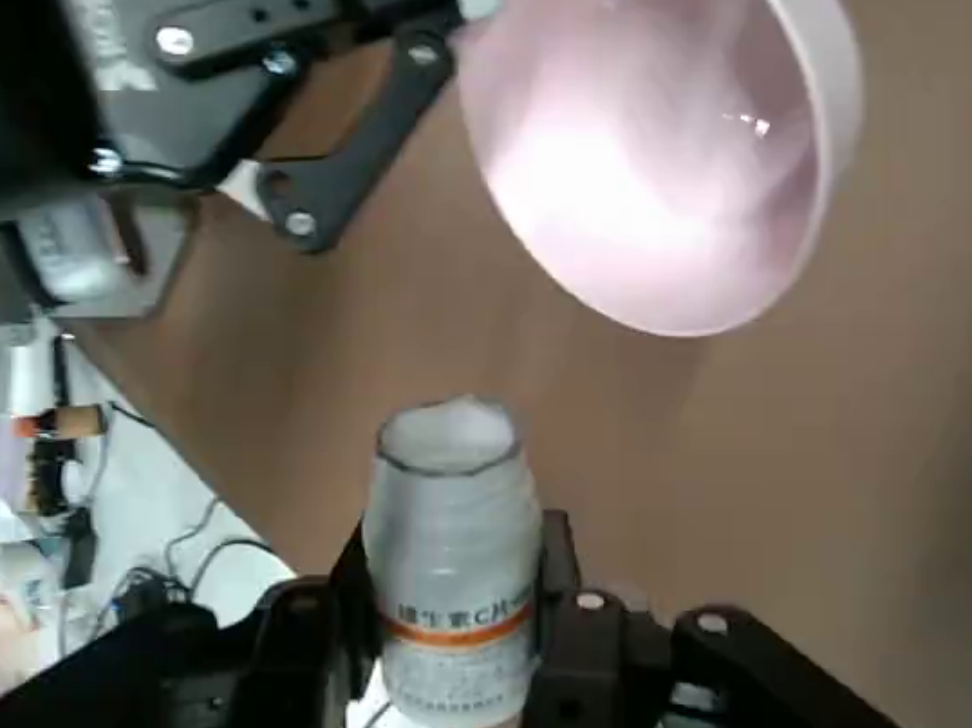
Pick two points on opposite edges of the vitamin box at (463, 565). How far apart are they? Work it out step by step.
Real span ≈ 3.0 cm
Endpoints: (367, 565), (537, 565)
Span in the image = 537 - 367 = 170 px
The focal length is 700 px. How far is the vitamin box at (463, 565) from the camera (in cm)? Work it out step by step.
Distance from the camera = focal length · real span / span in the image = 700 · 3.0 / 170 = 12.4 cm
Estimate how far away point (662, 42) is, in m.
0.202
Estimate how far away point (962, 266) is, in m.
0.309
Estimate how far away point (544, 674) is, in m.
0.083
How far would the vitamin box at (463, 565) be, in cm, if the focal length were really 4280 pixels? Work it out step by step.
Distance from the camera = focal length · real span / span in the image = 4280 · 3.0 / 170 = 75.5 cm
